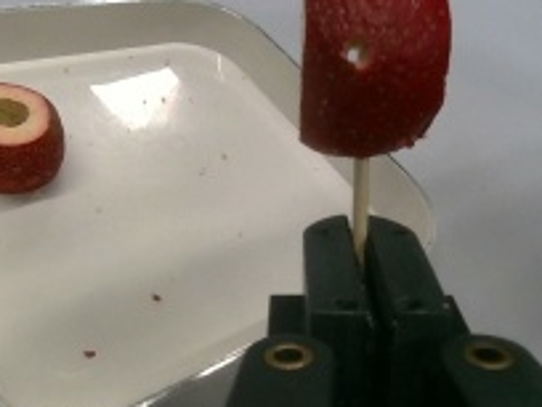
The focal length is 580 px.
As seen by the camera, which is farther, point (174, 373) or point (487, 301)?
point (487, 301)

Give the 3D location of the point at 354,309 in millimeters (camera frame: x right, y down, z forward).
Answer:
(11, 14, 74)

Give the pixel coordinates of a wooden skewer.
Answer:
(362, 192)

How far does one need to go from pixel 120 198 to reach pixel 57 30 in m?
0.078

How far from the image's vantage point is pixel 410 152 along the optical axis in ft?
0.812

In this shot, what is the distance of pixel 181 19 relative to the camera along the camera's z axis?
24.6cm

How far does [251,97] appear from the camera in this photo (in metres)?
0.238

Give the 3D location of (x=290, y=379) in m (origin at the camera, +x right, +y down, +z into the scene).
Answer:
(0.002, 0.020, 0.064)

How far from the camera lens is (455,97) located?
29.4 cm

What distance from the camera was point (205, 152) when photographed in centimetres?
20.6

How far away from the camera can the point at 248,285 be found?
0.171 meters

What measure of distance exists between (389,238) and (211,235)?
9.9 centimetres

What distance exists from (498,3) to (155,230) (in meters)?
0.339

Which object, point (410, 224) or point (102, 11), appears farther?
point (102, 11)

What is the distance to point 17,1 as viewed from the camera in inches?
9.56

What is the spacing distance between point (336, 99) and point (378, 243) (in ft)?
0.080

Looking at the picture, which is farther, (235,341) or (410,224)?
(410,224)

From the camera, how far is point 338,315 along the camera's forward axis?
74 millimetres
